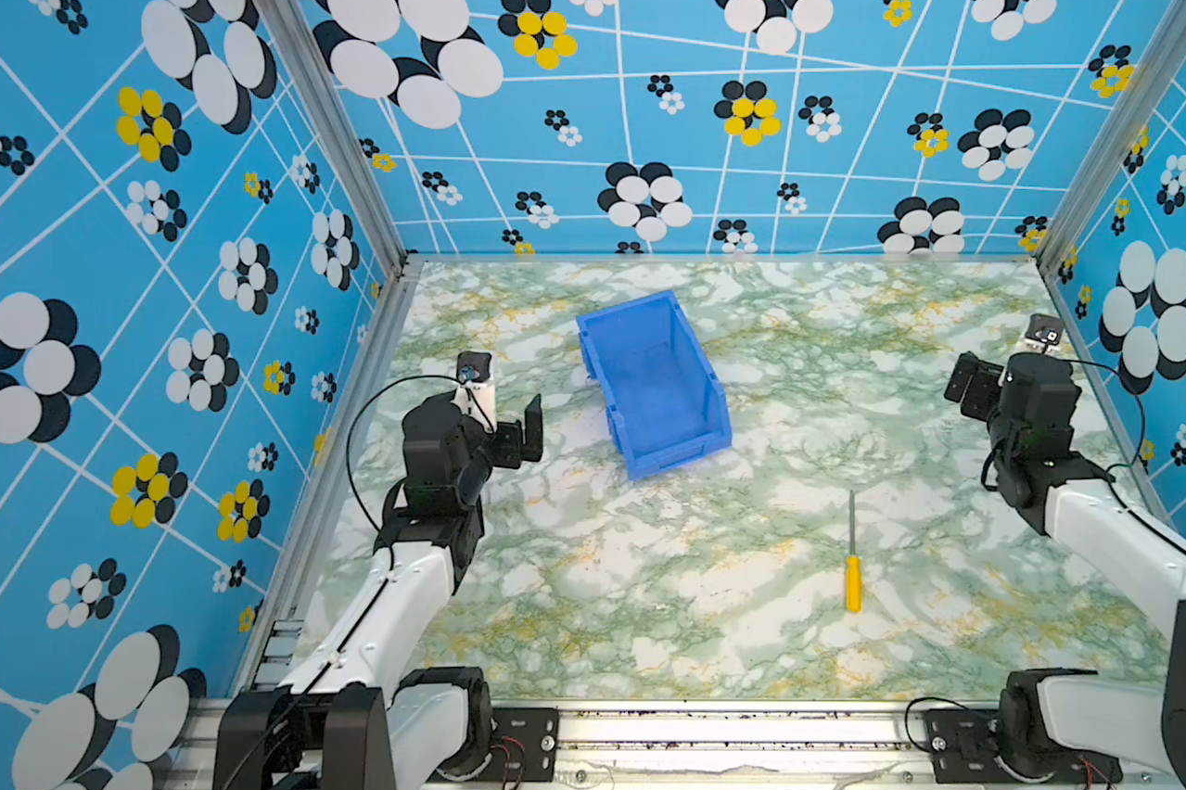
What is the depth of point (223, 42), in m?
0.815
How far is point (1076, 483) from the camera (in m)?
0.615
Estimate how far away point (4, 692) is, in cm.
55.9
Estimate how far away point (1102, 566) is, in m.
0.562
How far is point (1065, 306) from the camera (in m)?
1.215
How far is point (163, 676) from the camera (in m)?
0.733
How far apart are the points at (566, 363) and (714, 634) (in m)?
0.462
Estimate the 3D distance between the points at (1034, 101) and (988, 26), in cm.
15.9
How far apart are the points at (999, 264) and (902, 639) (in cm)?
69.2
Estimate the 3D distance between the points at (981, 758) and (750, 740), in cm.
24.7
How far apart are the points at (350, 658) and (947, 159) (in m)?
1.042
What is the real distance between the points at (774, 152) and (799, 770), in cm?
84.2
